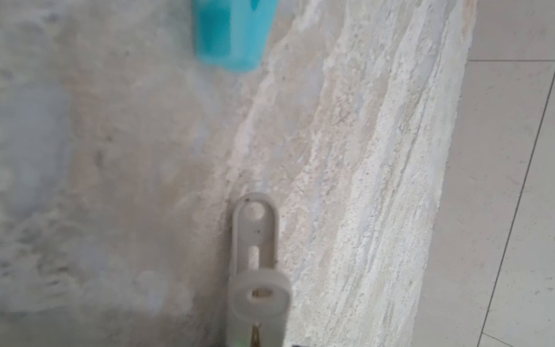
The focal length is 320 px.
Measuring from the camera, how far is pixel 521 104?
27.1cm

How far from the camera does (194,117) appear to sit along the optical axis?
7.1 centimetres

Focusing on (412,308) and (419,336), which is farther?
(419,336)

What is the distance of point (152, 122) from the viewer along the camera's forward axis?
0.063 metres

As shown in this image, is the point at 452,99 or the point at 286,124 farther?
the point at 452,99

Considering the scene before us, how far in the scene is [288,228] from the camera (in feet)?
0.355

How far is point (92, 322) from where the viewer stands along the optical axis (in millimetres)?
62

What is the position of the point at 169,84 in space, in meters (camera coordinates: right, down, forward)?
(-0.022, -0.017, 0.064)

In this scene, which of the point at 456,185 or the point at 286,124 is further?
the point at 456,185

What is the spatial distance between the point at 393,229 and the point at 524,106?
0.562ft

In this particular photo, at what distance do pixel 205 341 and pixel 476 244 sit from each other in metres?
0.304

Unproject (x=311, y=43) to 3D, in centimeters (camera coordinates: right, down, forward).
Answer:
(1.0, -3.6, 9.7)

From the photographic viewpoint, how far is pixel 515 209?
0.945 feet

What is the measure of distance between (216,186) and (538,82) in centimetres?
29.0

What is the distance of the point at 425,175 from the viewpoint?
8.62 inches

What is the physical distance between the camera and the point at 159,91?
0.063m

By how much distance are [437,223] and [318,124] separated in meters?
0.268
